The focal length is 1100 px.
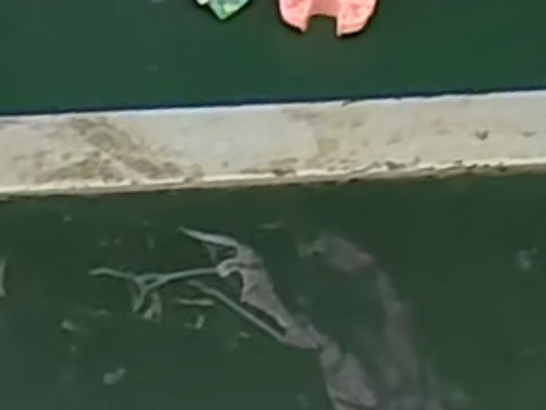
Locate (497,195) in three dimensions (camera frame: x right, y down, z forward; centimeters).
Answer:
(9.6, -0.4, 46.7)

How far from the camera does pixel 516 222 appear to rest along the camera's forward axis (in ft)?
1.501

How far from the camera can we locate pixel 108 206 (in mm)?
456

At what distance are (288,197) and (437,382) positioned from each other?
0.102 meters

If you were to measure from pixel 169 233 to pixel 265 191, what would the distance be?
0.146 ft

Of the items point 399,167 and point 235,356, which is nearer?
point 235,356

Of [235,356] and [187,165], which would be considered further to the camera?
[187,165]

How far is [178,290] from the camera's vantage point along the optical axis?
434 mm

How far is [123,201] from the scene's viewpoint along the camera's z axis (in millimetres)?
458

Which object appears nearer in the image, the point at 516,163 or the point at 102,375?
the point at 102,375

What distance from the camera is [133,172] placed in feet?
1.516

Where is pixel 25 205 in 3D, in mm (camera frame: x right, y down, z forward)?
(-102, 0, 457)

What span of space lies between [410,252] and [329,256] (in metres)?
0.033

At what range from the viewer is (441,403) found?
1.333 feet

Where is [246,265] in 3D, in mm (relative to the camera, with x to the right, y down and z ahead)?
(-11, 24, 442)

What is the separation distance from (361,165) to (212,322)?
9.6cm

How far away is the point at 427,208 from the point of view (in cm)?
46.1

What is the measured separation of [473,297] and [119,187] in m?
0.152

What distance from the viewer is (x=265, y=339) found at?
1.385 ft

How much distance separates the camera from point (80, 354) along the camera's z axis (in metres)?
0.416

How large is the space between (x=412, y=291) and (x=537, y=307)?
0.163 ft
